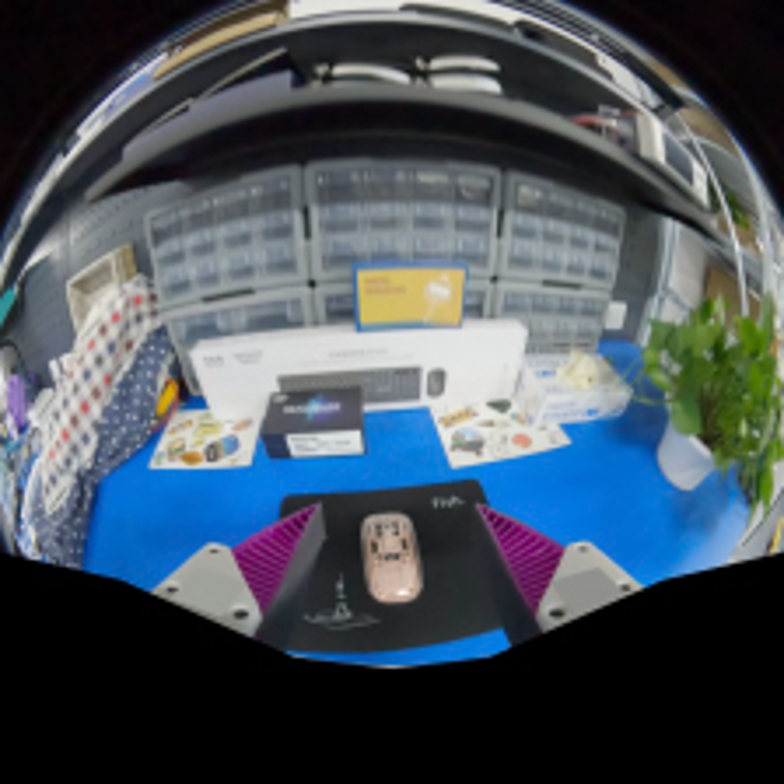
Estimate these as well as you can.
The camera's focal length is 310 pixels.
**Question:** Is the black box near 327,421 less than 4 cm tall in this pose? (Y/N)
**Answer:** N.

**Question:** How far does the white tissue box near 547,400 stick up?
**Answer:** 7.1 cm.

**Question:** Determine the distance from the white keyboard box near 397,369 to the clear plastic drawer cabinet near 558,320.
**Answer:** 33.7 cm.

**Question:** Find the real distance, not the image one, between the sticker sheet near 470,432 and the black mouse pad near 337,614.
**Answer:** 32.5 cm.

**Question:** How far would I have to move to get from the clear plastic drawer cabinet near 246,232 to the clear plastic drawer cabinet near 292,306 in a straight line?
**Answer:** 14.3 cm.

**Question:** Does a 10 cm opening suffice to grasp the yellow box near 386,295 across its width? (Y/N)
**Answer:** Y.

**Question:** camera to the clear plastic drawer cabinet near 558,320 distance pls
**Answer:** 52.3 cm.

